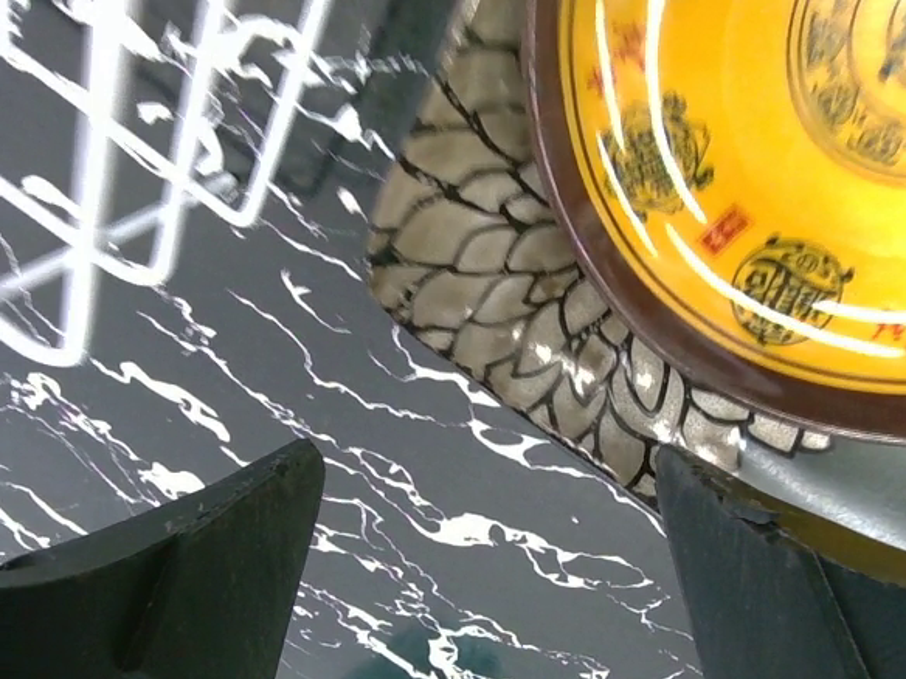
### Q: lateral offset of the round plate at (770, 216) from the end effector's fingertips.
6 cm to the right

### Tell me whether the jaws would still fall short of the round plate once pushed 1 cm along their axis.
Yes

